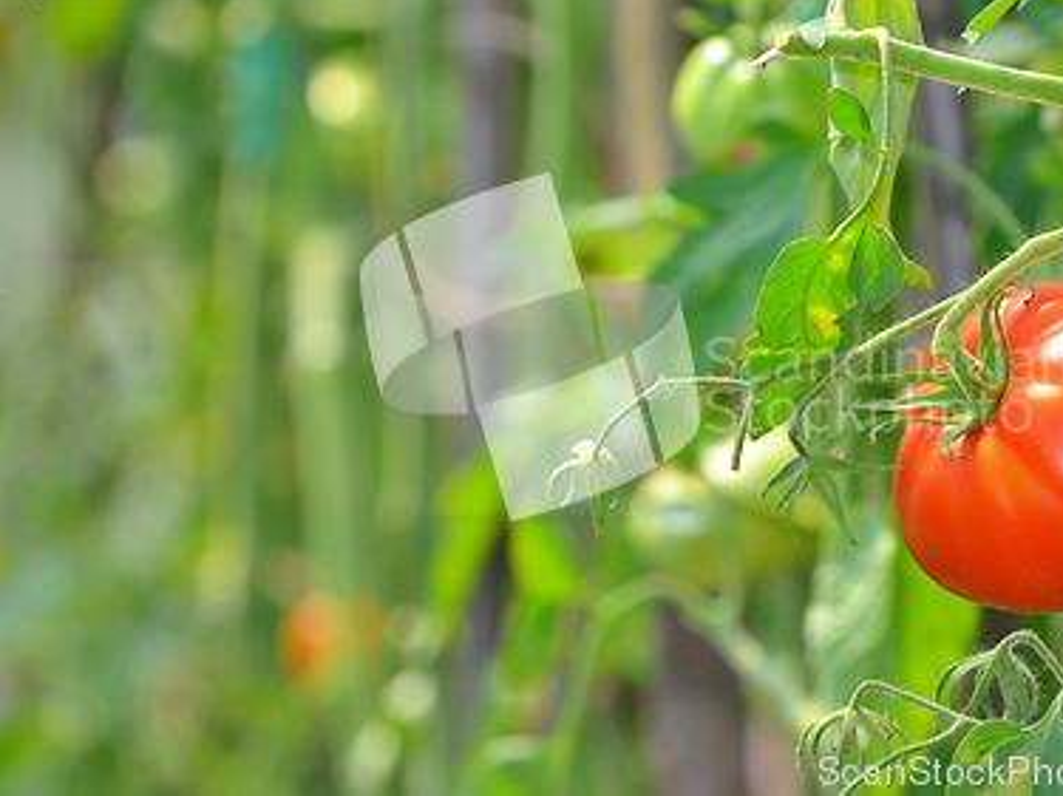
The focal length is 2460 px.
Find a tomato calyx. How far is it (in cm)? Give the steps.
Location: (973, 378)
Opposite edges: (948, 457), (1002, 293)
Span in the image = sqrt((1002 - 948)**2 + (457 - 293)**2) = 173 px
Actual span ~ 4.1 cm
Distance from the camera = focal length * actual span / span in the image = 2460 * 4.1 / 173 = 58.3 cm
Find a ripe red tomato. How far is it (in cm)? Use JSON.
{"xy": [1058, 457], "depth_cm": 58.2}
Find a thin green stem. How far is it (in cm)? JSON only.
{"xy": [973, 75], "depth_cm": 55.4}
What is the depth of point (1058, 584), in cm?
59.0
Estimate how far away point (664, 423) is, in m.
0.685
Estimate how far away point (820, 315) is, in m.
0.584
